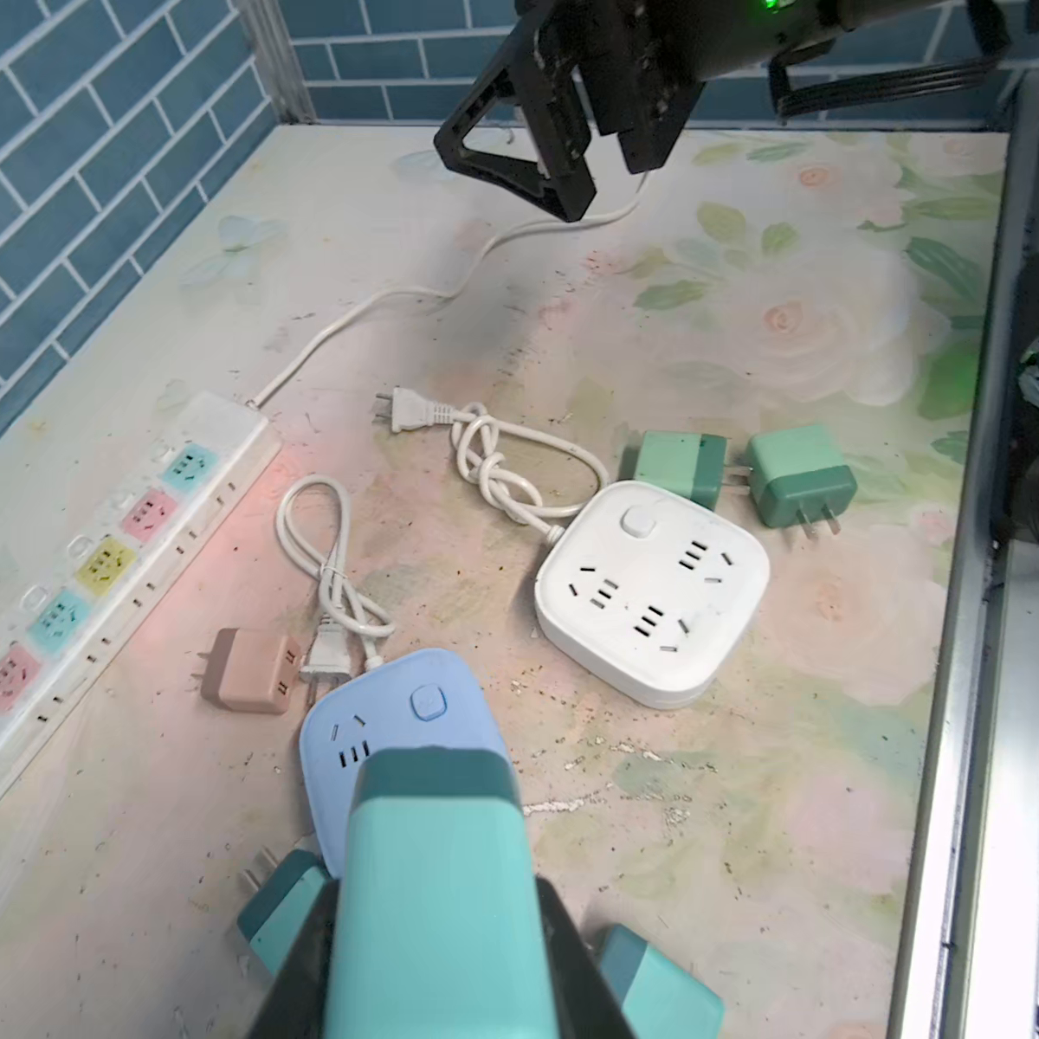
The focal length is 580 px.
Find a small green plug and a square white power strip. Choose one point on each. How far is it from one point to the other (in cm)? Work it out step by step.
Small green plug: at (803, 485), depth: about 30.9 cm
Square white power strip: at (654, 575), depth: about 29.7 cm
Difference across the image: about 9.5 cm
Depth difference = 30.9 - 29.7 = 1.2 cm
Straight-line distance = sqrt(difference across the image^2 + depth difference^2) = sqrt(9.5^2 + 1.2^2) = 9.6 cm
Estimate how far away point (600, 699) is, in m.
0.302
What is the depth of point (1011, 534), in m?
0.296
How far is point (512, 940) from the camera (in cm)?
6.5
